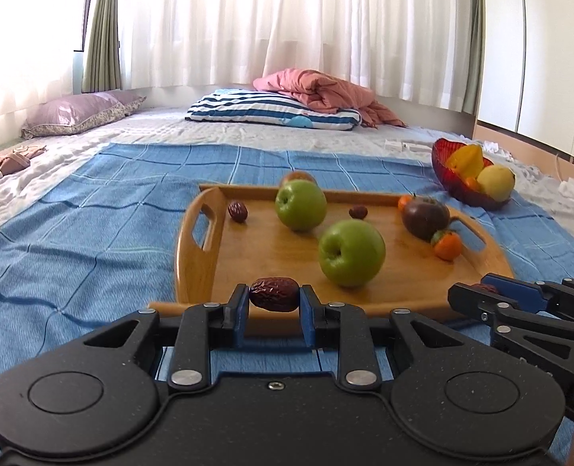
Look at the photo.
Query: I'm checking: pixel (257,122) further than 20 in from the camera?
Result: Yes.
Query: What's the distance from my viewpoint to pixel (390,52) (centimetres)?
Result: Depth: 146.4 cm.
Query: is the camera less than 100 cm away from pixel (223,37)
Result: No.
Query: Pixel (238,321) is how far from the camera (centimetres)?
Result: The camera is 10.2 cm from pixel (238,321).
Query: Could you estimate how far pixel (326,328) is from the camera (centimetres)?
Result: Looks like 9.4 cm.
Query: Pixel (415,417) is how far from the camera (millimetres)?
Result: Estimated at 46 mm.
